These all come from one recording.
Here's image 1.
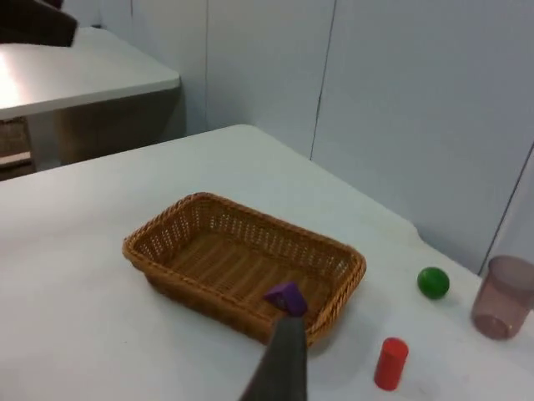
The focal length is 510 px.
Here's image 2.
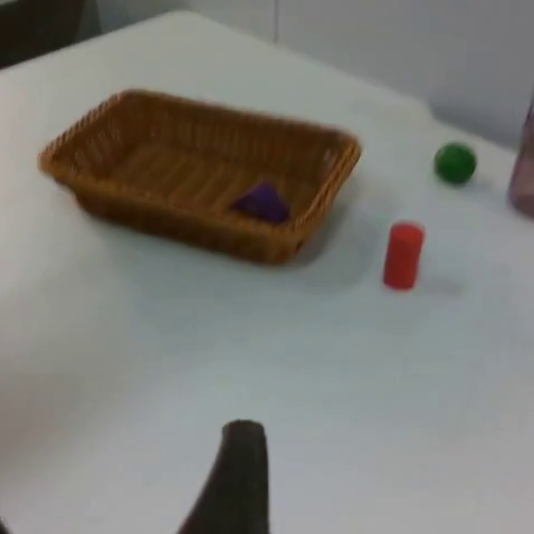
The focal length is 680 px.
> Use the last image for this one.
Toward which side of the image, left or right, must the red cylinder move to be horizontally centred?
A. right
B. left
B
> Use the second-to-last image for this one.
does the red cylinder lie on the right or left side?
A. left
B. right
B
